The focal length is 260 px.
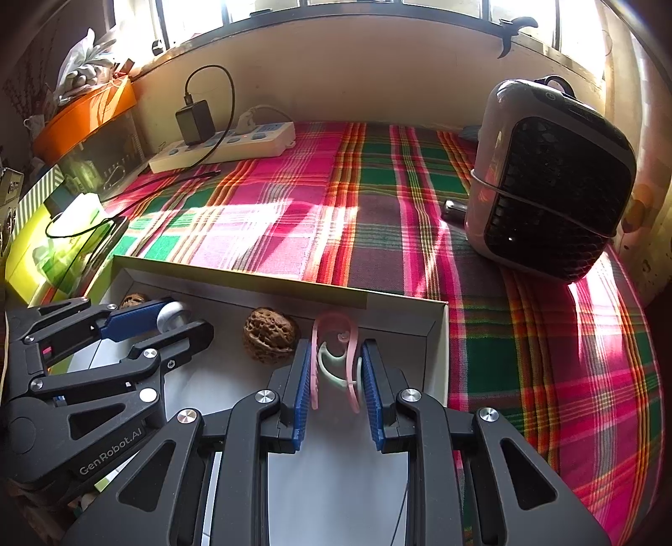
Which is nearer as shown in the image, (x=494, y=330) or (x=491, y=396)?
(x=491, y=396)

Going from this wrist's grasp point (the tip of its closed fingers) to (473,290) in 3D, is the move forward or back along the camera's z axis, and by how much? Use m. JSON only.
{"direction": "forward", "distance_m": 0.026}

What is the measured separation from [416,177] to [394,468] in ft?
0.830

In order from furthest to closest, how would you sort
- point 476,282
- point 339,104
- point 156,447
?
point 339,104
point 476,282
point 156,447

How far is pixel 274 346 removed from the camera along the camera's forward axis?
115 mm

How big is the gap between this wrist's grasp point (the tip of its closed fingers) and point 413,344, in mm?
42

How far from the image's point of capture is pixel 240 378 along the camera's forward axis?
129 mm

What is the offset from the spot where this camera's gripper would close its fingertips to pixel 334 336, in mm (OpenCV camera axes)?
(-1, -10, -4)

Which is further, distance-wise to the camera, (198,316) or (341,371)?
(198,316)

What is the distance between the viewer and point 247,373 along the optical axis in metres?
0.130

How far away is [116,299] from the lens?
15.9cm

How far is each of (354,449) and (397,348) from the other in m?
0.058

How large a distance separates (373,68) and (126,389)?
1.469 feet

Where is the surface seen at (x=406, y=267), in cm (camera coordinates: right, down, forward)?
(4.9, -1.0, 17.1)

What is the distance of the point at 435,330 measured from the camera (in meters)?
0.118

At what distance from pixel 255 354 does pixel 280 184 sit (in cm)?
18.6

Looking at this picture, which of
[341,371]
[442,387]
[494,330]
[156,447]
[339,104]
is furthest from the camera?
[339,104]

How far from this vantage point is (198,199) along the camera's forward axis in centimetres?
24.9

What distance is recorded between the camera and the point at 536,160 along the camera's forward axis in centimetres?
9.6

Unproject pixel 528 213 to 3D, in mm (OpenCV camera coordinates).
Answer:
(117, -41, 119)

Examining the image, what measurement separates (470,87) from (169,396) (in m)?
0.499

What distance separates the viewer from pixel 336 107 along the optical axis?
34.9 cm

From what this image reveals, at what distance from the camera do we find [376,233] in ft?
0.637

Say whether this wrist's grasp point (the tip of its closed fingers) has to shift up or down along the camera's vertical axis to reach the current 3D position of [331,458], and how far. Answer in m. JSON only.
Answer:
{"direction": "down", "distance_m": 0.047}

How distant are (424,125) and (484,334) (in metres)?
0.358

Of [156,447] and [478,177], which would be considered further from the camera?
[478,177]

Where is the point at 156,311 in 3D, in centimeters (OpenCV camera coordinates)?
(-11.0, 1.8, 13.3)
